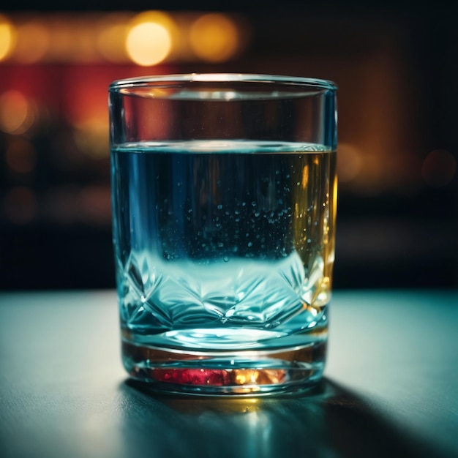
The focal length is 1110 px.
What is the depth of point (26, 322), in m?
0.494
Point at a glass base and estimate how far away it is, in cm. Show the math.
Location: (226, 369)
Edges: (125, 366), (323, 369)
Apparent size = sqrt((323 - 125)**2 + (369 - 366)**2) = 198 px
Actual size ~ 6.6 cm
Depth = focal length * actual size / apparent size = 1110 * 6.6 / 198 = 37.0 cm
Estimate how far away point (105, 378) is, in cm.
39.0
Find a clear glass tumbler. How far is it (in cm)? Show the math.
Location: (223, 230)
Edges: (221, 74), (227, 394)
Apparent size = sqrt((227 - 221)**2 + (394 - 74)**2) = 320 px
Actual size ~ 10.8 cm
Depth = focal length * actual size / apparent size = 1110 * 10.8 / 320 = 37.5 cm
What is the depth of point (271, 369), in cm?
37.2
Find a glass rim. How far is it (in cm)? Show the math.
Location: (220, 77)
Edges: (108, 86), (332, 82)
Apparent size = sqrt((332 - 108)**2 + (86 - 82)**2) = 224 px
Actual size ~ 7.5 cm
Depth = focal length * actual size / apparent size = 1110 * 7.5 / 224 = 37.2 cm
